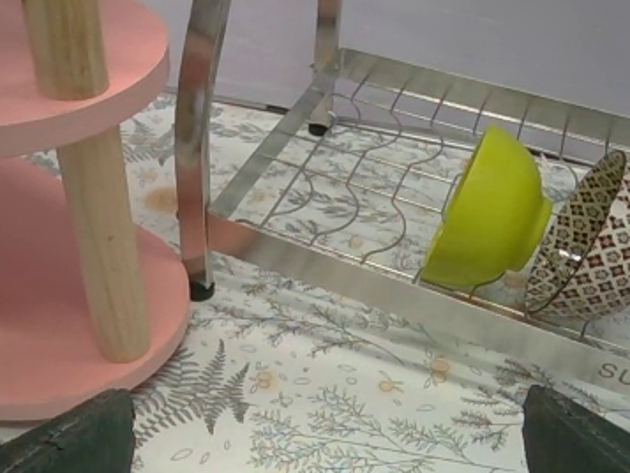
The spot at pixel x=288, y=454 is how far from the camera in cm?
39.1 cm
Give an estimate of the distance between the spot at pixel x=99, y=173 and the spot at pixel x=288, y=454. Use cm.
18.7 cm
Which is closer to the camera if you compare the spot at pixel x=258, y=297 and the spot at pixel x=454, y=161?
the spot at pixel x=258, y=297
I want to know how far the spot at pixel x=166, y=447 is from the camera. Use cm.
39.1 cm
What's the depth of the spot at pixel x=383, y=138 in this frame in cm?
69.5 cm
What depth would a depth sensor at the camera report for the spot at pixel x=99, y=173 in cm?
32.9 cm
